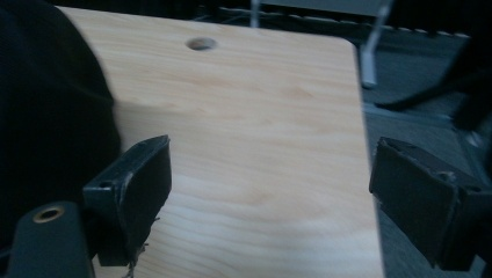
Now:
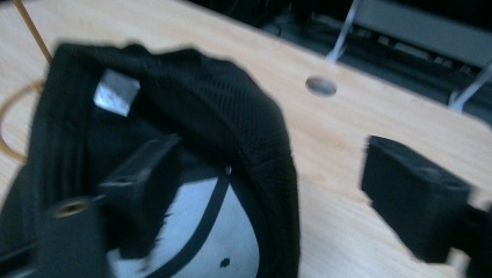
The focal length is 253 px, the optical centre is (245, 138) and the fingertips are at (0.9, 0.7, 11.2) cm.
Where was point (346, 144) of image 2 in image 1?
[226, 81]
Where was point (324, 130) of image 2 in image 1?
[204, 75]
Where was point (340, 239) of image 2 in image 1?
[219, 150]
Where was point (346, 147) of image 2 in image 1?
[226, 83]
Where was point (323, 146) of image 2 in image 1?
[203, 87]
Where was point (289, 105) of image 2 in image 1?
[170, 64]
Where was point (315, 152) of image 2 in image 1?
[194, 93]
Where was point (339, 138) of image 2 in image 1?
[219, 78]
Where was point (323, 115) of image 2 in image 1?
[203, 64]
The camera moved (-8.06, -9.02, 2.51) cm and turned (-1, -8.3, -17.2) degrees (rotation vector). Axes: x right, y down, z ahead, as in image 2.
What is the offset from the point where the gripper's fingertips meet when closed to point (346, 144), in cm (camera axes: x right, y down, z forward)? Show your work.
Match in image 1: (226, 81)
Lens distortion: small
With the camera's turn undone = (226, 81) rotated by (1, 8.3, 17.2) degrees = (281, 79)
Shift in x = 281 - 346 = -65 px
Pixels from centre = 281 - 245 = 36 px
Depth = (focal length * move right - pixels from centre * move ahead) / shift = (253 * (-8.06) - 36 * 2.51) / (-65) = (-2039.18 - 90.36) / (-65) = -2129.54 / (-65) = 32.8 cm
Right of the camera = (x - centre x) * depth / focal length = (346 - 245) * 32.8 / 253 = 13.1 cm
Down from the camera = (y - centre y) * depth / focal length = (144 - 138) * 32.8 / 253 = 0.8 cm
Offset = (right, down, depth) - fingertips = (13.1, 0.8, 32.8) - (0.9, 0.7, 11.2) = (12.2, 0.1, 21.6) cm
Would the fingertips close on that exact spot? no
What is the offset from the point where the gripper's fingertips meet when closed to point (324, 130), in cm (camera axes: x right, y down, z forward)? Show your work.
Match in image 1: (204, 75)
Lens distortion: small
With the camera's turn undone = (204, 75) rotated by (1, 8.3, 17.2) degrees = (261, 67)
Shift in x = 261 - 324 = -63 px
Pixels from centre = 261 - 245 = 16 px
Depth = (focal length * move right - pixels from centre * move ahead) / shift = (253 * (-8.06) - 16 * 2.51) / (-63) = (-2039.18 - 40.16) / (-63) = -2079.34 / (-63) = 33.0 cm
Right of the camera = (x - centre x) * depth / focal length = (324 - 245) * 33.0 / 253 = 10.3 cm
Down from the camera = (y - centre y) * depth / focal length = (130 - 138) * 33.0 / 253 = -1.0 cm
Offset = (right, down, depth) - fingertips = (10.3, -1.0, 33.0) - (0.9, 0.7, 11.2) = (9.4, -1.7, 21.8) cm
Would the fingertips close on that exact spot? no
